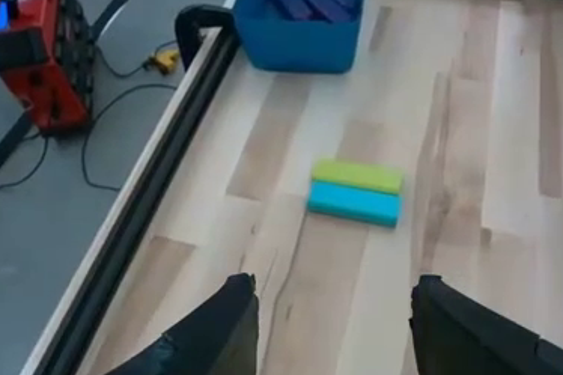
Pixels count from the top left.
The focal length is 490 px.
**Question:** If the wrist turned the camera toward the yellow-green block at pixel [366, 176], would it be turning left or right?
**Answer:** right

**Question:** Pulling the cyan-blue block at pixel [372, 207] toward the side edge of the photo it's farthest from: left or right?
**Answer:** left

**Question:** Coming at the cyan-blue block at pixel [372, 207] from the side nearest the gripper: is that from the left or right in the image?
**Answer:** left

